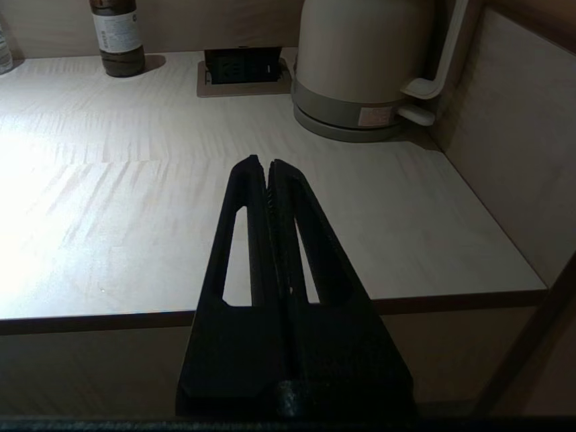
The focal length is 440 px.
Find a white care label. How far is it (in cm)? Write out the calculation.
Pixel: (118, 37)
Edge pixels: (96, 35), (137, 28)
Span in the image = sqrt((137 - 96)^2 + (35 - 28)^2) = 42 px
True span: about 5.9 cm
Depth = focal length * true span / span in the image = 440 * 5.9 / 42 = 61.8 cm
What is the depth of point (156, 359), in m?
0.346
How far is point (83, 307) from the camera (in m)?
0.325
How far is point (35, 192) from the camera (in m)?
0.438
